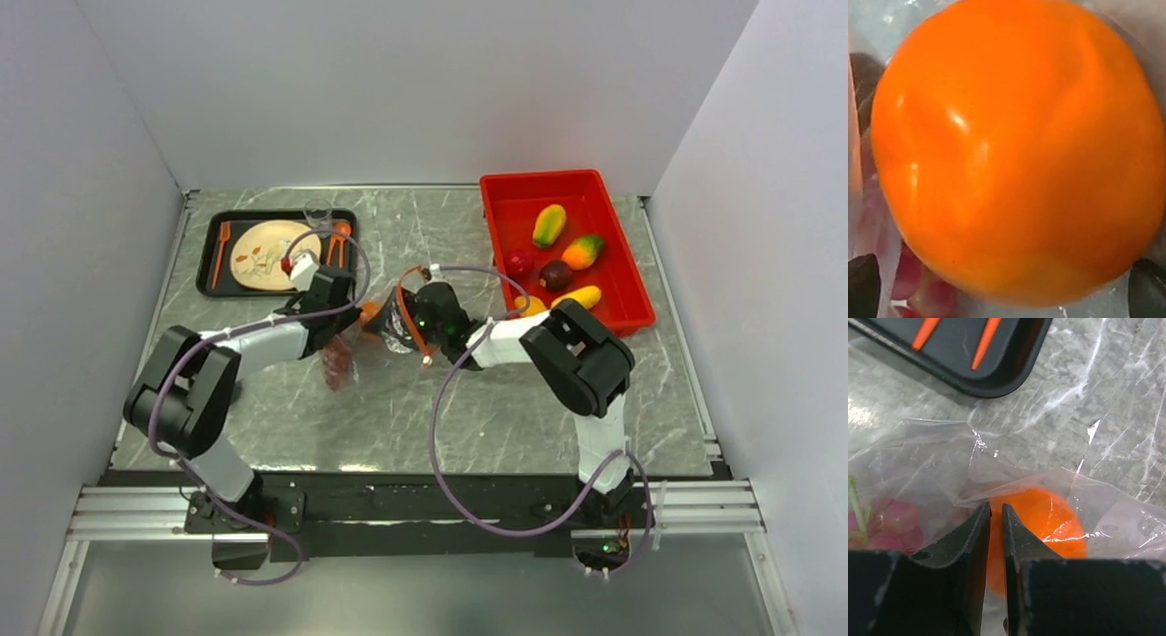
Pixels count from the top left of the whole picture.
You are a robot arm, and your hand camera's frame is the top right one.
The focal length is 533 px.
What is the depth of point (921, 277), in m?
0.21
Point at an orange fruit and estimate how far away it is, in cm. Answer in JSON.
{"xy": [1020, 145], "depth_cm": 11.4}
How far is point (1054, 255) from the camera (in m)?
0.12
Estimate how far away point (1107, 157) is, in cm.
12.0
